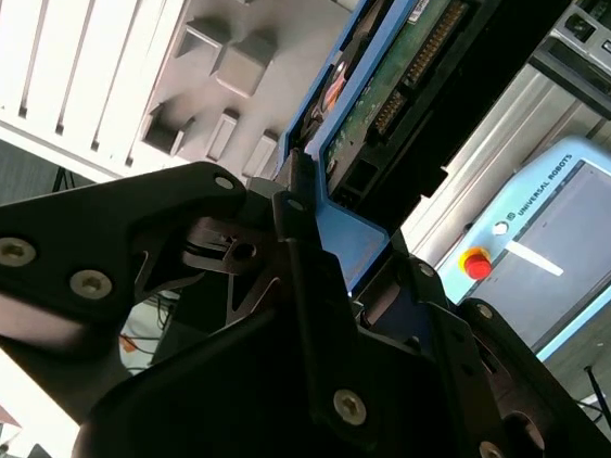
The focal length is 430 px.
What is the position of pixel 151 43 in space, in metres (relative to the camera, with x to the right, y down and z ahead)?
(-0.154, -0.185, 0.427)

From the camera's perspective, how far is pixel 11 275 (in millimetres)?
65

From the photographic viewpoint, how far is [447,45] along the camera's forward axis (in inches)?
4.66

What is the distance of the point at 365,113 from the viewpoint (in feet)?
0.466

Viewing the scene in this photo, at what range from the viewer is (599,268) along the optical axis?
524 millimetres

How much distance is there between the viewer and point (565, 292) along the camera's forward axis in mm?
539

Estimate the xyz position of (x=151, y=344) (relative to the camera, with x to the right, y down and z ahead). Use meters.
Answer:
(-0.560, 0.420, 1.559)

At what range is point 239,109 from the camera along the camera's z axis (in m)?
0.449

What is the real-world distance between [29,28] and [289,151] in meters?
0.367

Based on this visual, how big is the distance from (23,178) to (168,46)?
124.9 centimetres

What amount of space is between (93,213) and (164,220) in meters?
0.014

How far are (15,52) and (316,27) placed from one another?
305 millimetres

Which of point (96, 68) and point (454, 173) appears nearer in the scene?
point (96, 68)

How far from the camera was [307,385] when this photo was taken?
2.70 inches

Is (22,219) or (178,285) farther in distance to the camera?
(178,285)

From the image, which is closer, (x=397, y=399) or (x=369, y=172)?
(x=397, y=399)

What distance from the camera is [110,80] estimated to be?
0.446 metres

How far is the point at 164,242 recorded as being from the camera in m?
0.099

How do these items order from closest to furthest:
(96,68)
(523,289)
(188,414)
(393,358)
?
(188,414) < (393,358) < (96,68) < (523,289)

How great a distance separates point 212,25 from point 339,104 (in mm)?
306

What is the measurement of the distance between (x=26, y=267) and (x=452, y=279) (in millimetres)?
504

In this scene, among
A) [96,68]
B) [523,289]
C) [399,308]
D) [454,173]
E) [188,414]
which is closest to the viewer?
[188,414]

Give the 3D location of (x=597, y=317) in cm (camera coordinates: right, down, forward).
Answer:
(114.4, 34.7, 166.3)
